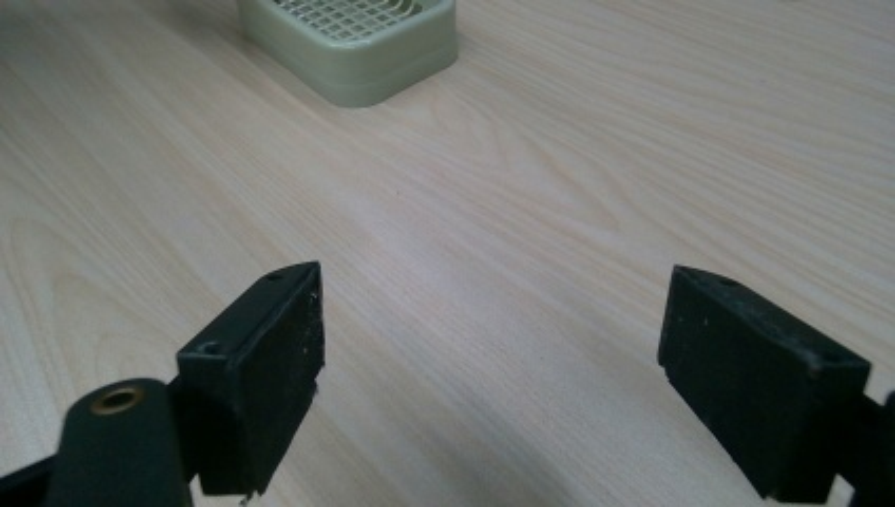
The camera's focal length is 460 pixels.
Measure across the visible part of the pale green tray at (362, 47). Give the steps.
Physical size ≈ 10.2 cm
Edges: (271, 53), (456, 53)
Size in the image = 456 - 271 = 185 px
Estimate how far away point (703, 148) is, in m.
0.216
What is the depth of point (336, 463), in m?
0.138
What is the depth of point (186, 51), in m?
0.264
